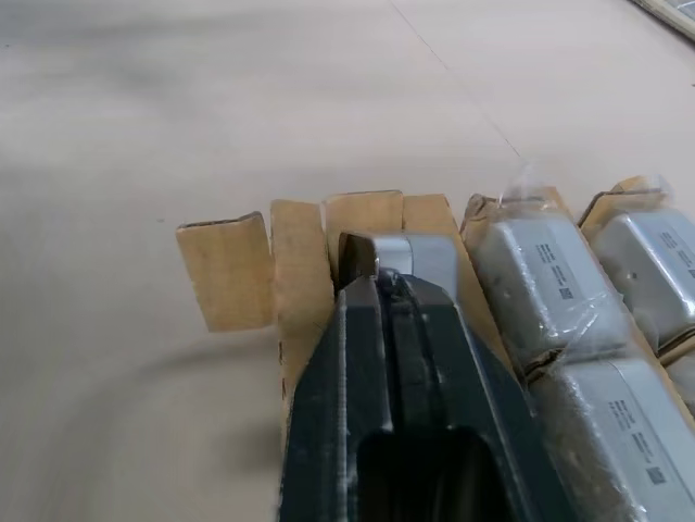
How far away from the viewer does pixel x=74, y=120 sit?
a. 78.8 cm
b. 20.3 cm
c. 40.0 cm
b. 20.3 cm

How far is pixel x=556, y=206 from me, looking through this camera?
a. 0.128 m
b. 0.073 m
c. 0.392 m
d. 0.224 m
a. 0.128 m

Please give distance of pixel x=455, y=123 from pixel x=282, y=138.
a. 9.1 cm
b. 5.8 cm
a. 9.1 cm

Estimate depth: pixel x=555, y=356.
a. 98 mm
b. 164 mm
a. 98 mm

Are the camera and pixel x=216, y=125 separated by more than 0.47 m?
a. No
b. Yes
a. No

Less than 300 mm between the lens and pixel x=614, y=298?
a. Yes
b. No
a. Yes

